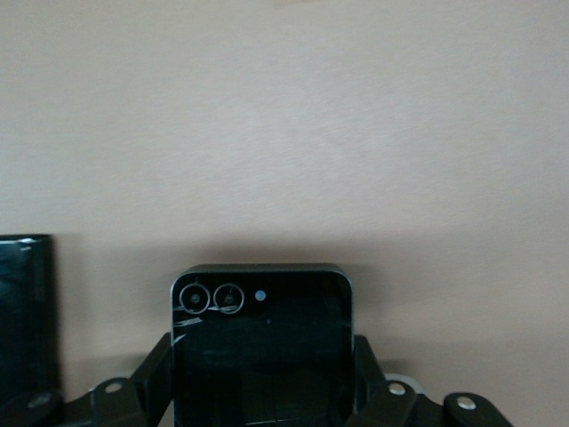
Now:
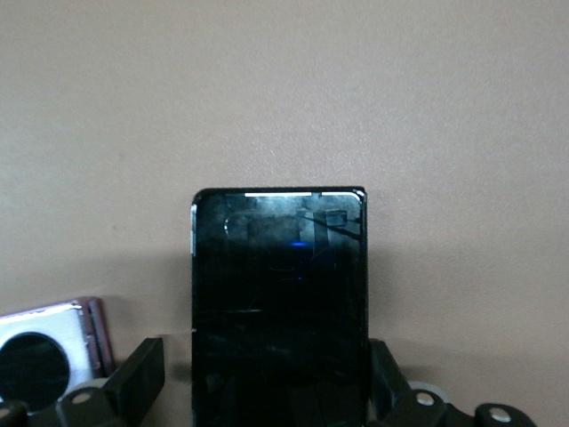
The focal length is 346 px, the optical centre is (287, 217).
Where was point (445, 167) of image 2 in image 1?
[126, 206]
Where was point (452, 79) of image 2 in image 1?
[127, 119]
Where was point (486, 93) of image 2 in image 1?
[161, 132]
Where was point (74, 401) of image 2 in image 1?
on the gripper
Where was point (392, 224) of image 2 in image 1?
[79, 264]
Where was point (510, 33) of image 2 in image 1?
[180, 71]
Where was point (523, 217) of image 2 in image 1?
[203, 251]
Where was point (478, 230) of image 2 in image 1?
[162, 266]
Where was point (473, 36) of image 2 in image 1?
[145, 76]
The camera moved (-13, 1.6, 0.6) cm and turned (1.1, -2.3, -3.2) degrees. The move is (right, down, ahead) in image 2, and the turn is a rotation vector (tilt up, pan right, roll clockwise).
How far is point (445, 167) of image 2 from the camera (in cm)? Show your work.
Match in image 1: (126, 206)
Lens distortion: small
With the camera's turn undone = (126, 206) rotated by (-1.1, 2.3, 3.2) degrees = (143, 204)
Shift in x = 143 - 445 = -302 px
Pixels from centre = 143 - 287 = -144 px
Depth = (focal length · move right - pixels from centre · move ahead) / shift = (346 · (-13) - (-144) · 0.6) / (-302) = (-4498 - (-86.4)) / (-302) = -4411.6 / (-302) = 14.6 cm
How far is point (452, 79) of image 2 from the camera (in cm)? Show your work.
Match in image 1: (127, 119)
Lens distortion: small
With the camera's turn undone = (127, 119) rotated by (-1.1, 2.3, 3.2) degrees = (150, 120)
Shift in x = 150 - 452 = -302 px
Pixels from centre = 150 - 287 = -137 px
Depth = (focal length · move right - pixels from centre · move ahead) / shift = (346 · (-13) - (-137) · 0.6) / (-302) = (-4498 - (-82.2)) / (-302) = -4415.8 / (-302) = 14.6 cm
